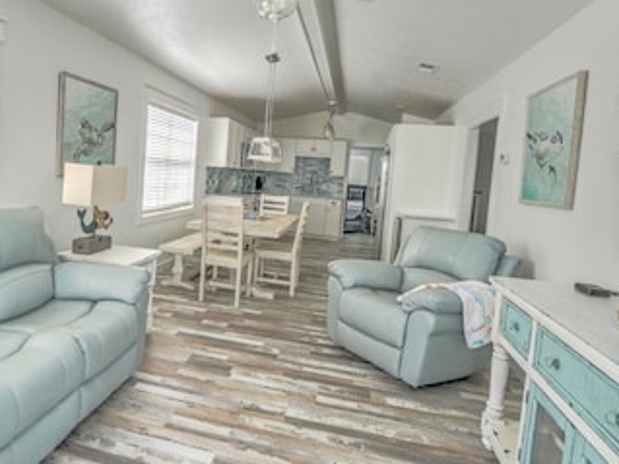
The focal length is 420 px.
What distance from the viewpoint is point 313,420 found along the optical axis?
241 centimetres

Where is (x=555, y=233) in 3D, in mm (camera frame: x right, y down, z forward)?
(1408, -20, 2928)

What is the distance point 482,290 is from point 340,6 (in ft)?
7.29

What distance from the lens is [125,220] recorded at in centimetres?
411

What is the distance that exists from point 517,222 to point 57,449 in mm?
3335

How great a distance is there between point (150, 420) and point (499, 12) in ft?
10.6

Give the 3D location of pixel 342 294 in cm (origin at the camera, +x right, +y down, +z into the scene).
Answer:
(17, 43, 326)

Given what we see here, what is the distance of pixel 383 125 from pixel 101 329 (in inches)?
303

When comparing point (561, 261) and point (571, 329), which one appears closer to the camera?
point (571, 329)

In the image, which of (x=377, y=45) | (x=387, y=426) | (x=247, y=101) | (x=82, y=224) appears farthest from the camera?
(x=247, y=101)

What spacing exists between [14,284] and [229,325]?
1.87m

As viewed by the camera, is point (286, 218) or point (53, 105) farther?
point (286, 218)

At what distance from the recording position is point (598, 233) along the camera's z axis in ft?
8.20

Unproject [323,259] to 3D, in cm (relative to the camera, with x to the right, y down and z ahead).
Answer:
(6, 37, 665)

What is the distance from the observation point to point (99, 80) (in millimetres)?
3292

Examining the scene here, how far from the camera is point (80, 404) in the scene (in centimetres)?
184

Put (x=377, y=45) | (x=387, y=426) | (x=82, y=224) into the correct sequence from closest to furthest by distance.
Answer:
(x=387, y=426)
(x=82, y=224)
(x=377, y=45)

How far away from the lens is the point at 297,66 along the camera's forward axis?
484 cm

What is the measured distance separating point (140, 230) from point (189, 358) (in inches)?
83.9

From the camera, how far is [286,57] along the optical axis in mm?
4416

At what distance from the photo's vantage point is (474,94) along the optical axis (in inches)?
191

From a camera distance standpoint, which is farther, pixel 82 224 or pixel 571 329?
pixel 82 224

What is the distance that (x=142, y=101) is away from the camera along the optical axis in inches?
163
